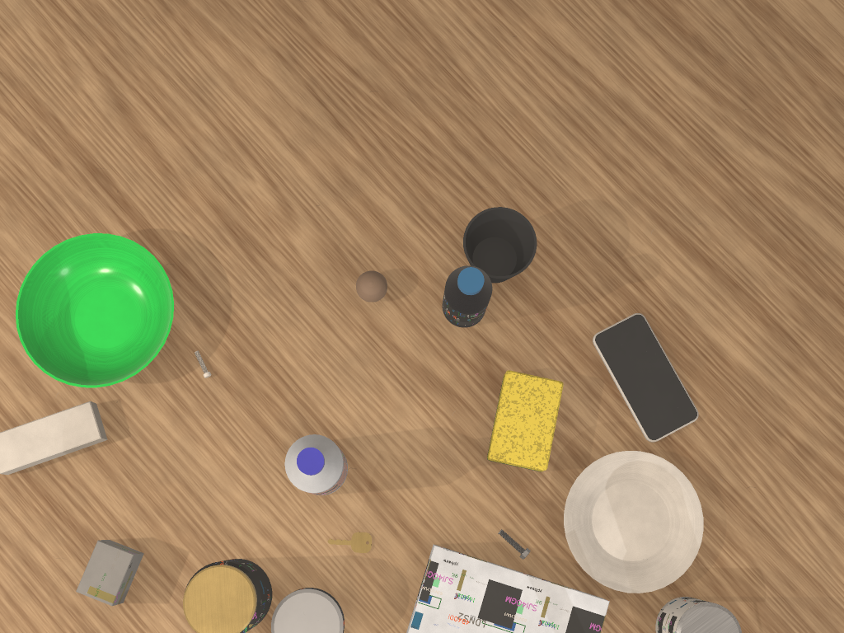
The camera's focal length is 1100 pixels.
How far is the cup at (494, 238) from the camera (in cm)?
137.9
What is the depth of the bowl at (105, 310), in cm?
131.7
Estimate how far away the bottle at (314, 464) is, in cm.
127.2
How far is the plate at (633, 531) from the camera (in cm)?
130.9
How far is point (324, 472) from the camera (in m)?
1.221
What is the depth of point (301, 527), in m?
1.339
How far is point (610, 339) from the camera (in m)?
1.380
